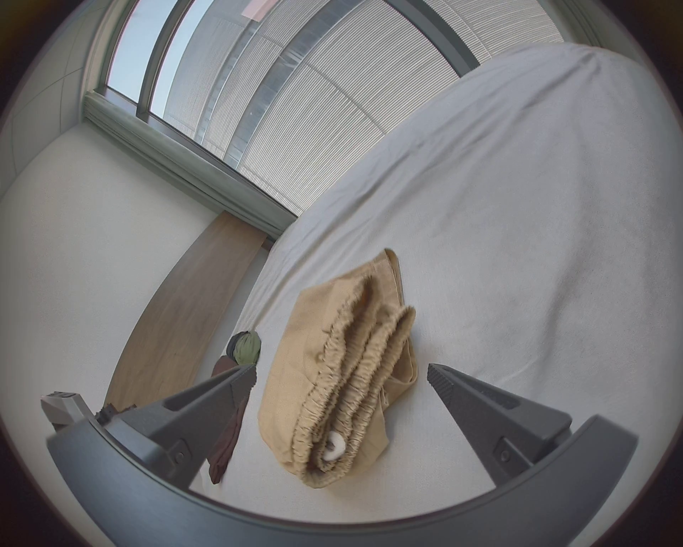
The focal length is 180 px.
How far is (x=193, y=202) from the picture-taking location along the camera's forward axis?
3.672ft

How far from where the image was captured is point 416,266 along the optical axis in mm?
202

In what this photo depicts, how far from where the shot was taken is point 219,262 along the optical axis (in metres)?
1.036

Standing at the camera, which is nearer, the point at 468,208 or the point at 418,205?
the point at 468,208

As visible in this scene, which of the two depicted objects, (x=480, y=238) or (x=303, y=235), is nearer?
(x=480, y=238)

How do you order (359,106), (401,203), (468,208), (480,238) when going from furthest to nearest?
1. (359,106)
2. (401,203)
3. (468,208)
4. (480,238)

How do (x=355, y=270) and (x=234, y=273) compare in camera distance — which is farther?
(x=234, y=273)

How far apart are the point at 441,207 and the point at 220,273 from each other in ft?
3.892

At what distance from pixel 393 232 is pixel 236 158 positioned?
1361 millimetres

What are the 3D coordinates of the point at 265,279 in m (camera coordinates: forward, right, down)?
(0.899, -0.385, 0.026)

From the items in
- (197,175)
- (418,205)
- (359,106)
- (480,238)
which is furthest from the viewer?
(197,175)

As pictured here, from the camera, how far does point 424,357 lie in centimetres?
13.9

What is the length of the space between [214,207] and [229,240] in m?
0.322

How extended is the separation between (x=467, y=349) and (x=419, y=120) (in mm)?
699

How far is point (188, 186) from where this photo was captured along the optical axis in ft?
3.331

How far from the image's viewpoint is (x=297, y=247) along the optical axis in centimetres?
71.4

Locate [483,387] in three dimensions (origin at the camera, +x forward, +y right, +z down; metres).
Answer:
(0.058, 0.060, 0.048)

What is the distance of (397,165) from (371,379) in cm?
45.6

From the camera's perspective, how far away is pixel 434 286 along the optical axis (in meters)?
0.169

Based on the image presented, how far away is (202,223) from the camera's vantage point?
3.679 feet

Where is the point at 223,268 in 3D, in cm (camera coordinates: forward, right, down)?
(104.0, -73.9, -3.2)

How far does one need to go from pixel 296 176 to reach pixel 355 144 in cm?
42.7

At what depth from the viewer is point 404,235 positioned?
0.246 meters
